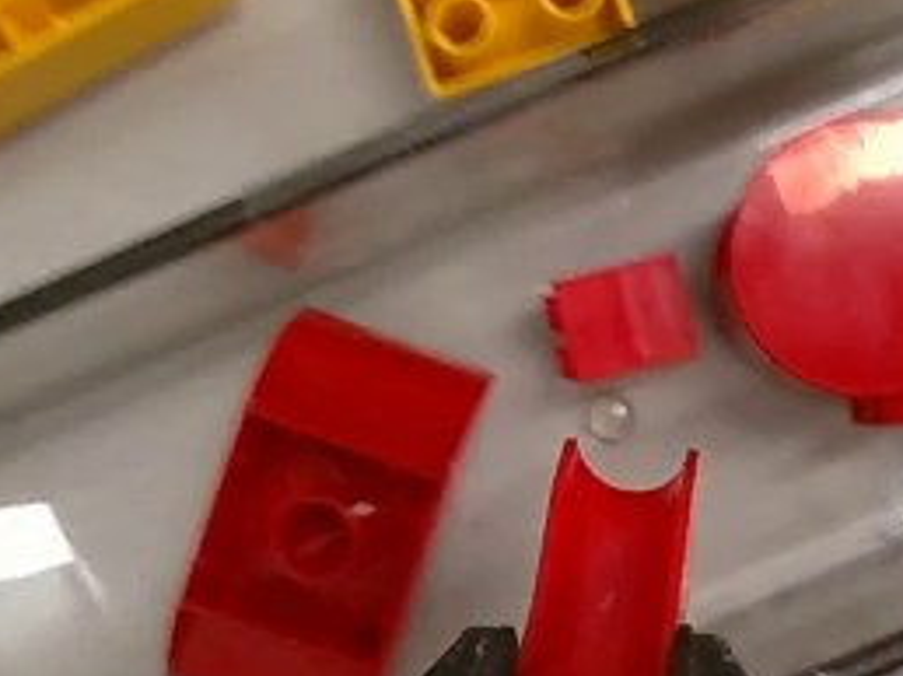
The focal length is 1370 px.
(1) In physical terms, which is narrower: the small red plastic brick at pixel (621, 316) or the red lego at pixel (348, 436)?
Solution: the small red plastic brick
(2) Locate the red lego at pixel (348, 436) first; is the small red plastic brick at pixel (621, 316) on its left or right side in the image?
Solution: right
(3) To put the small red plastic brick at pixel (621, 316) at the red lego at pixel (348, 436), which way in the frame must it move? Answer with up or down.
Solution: down
